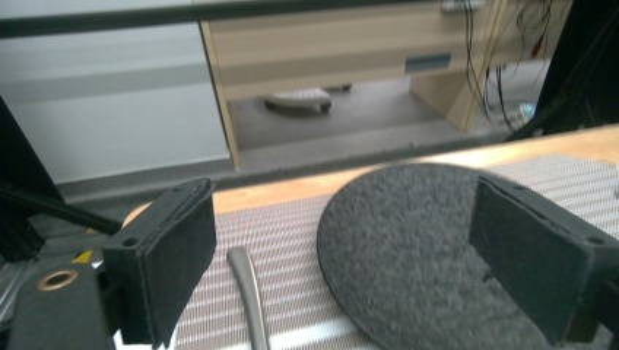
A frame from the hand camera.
What depth does the camera see the surface at (373, 190) at? (in inches) Return JSON.
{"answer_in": 11.7}
How far into the scene is the slim metal utensil @ (248, 299), counting from the camera? (in inches) Return JSON.
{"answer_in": 9.1}
distance from camera to the surface at (228, 31)? (in inches) Return JSON.
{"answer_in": 43.9}
Let me know the depth of the surface at (349, 164). (in inches) Return JSON.
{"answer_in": 56.0}
How far is the surface at (507, 327) from where the picture was taken? (in inches) Return JSON.
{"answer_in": 7.9}
What's the camera depth reading for the surface at (413, 59)? (in inches) Return JSON.
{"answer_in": 52.7}
Let me check the distance from the slim metal utensil @ (248, 299) to the surface at (206, 222). (in inches) Return JSON.
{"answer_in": 6.4}
the camera and the surface at (206, 222) more than 2.3 inches apart? Return JSON.
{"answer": true}
